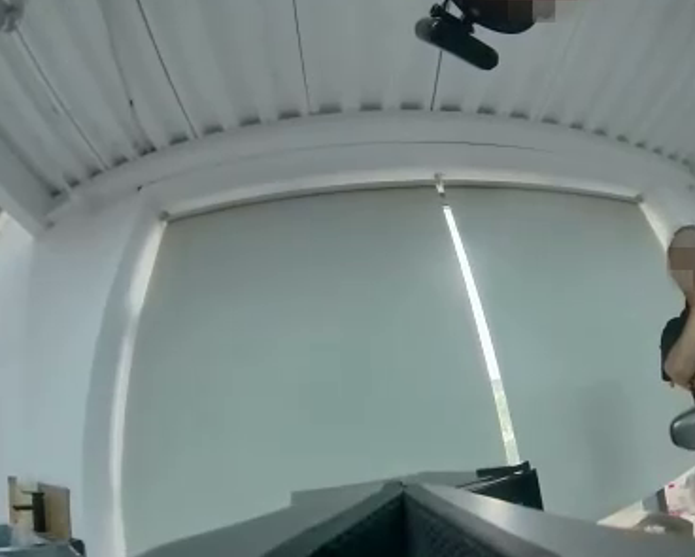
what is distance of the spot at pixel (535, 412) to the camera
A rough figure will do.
About 99 centimetres from the camera.
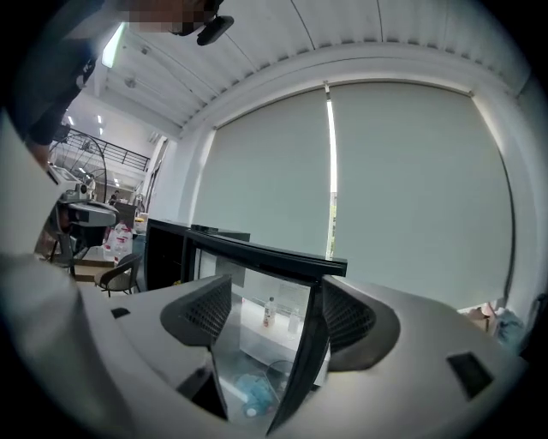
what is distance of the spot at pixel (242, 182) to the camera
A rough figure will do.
About 133 centimetres from the camera.
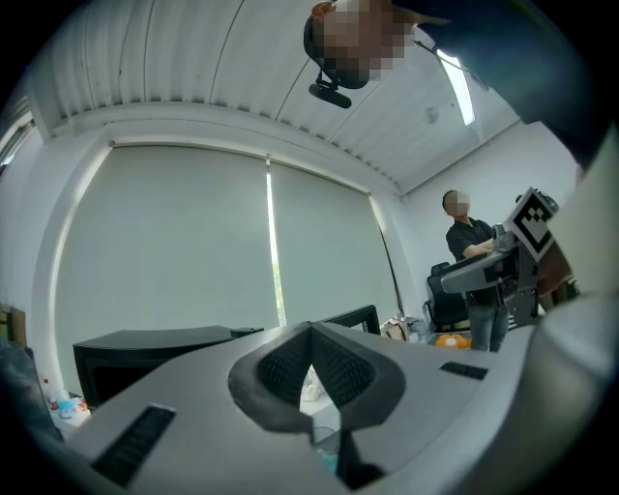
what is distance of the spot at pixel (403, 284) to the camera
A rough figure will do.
About 192 centimetres from the camera.
